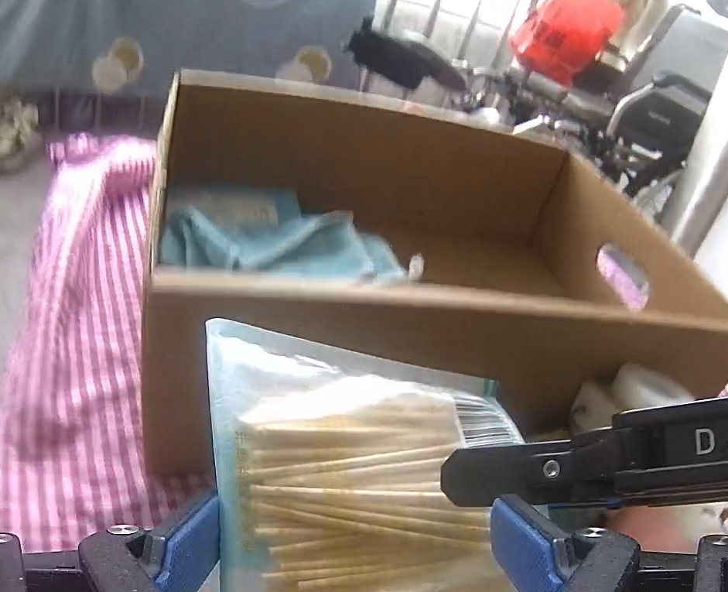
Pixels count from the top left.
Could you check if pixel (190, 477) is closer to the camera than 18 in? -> Yes
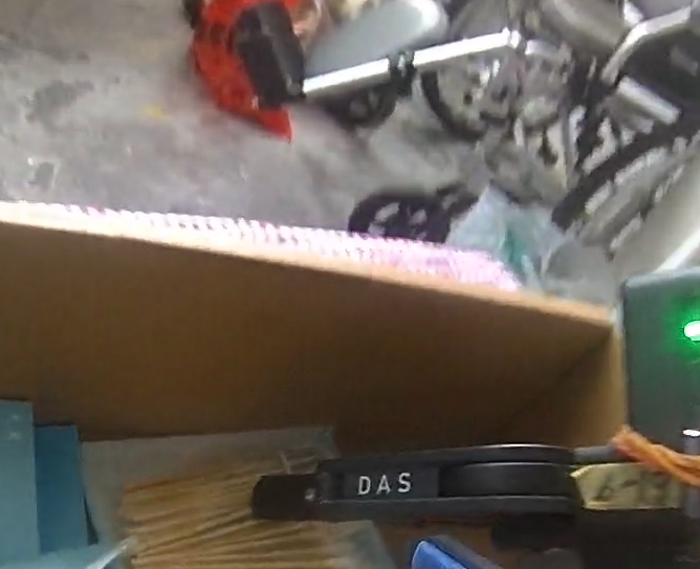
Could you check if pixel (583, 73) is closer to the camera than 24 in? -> No
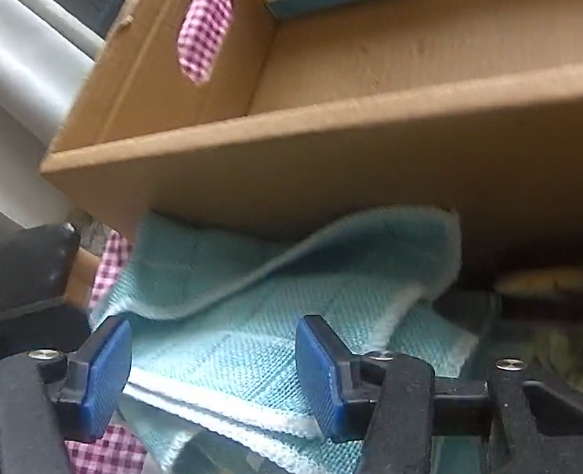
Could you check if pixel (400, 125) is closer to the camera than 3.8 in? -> No
